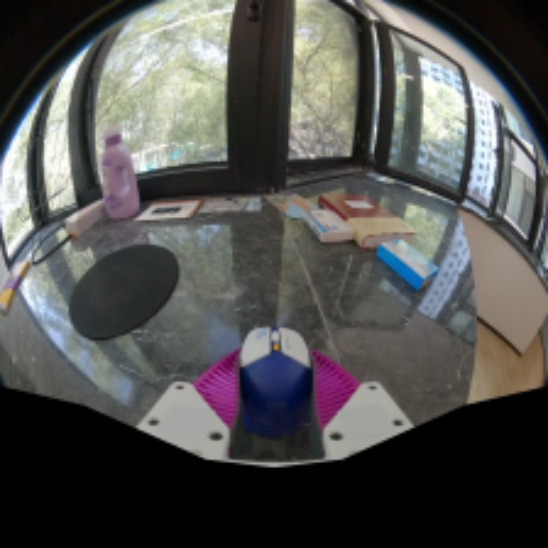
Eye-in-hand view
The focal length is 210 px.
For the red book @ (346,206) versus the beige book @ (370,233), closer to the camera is the beige book.
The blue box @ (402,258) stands three centimetres high.
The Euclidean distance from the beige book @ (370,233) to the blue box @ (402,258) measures eight centimetres.
